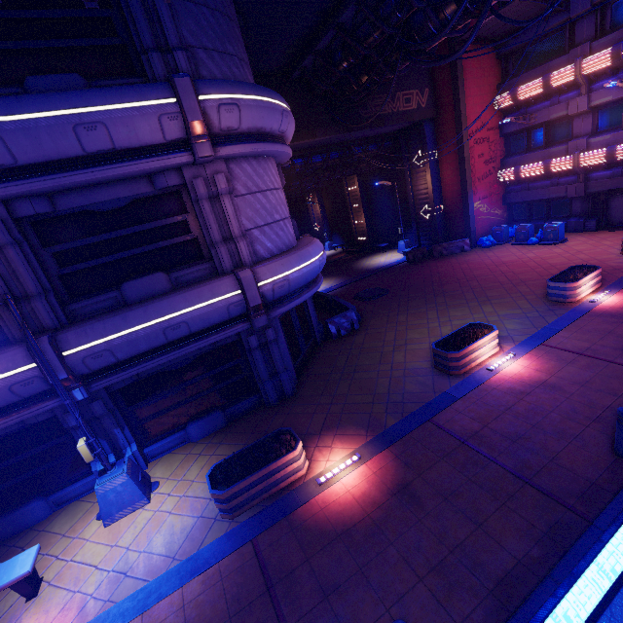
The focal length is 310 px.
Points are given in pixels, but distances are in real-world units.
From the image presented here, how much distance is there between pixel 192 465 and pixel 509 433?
27.1 ft

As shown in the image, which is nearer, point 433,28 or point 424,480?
point 424,480

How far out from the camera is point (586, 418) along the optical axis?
7.05 m

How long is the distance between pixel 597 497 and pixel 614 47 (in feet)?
71.3

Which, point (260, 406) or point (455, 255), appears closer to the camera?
point (260, 406)

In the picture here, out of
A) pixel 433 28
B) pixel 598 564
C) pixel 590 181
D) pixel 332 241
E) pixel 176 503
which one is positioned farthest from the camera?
pixel 332 241

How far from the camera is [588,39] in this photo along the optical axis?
16906mm

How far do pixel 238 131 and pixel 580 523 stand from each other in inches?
433

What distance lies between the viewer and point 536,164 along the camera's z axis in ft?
66.6

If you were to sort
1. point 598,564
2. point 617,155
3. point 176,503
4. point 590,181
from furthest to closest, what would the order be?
1. point 590,181
2. point 617,155
3. point 176,503
4. point 598,564

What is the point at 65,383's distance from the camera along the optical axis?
7203 mm

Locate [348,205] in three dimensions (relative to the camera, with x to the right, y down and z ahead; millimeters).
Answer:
(3903, -10998, 32438)

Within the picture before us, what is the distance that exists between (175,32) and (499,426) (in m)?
12.3

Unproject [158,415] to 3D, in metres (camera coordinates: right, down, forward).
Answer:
(-4.65, 3.14, 9.45)

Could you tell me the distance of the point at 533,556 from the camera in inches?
194

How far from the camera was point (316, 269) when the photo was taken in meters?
10.6

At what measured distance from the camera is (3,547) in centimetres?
780

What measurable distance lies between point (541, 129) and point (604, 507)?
77.8ft

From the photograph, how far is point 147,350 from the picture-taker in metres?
8.23

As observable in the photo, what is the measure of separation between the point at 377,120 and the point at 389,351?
1535 cm

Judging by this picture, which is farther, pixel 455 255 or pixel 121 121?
pixel 455 255

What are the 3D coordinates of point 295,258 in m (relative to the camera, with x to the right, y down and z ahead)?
(-0.50, -1.66, 9.72)

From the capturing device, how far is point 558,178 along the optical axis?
66.4ft
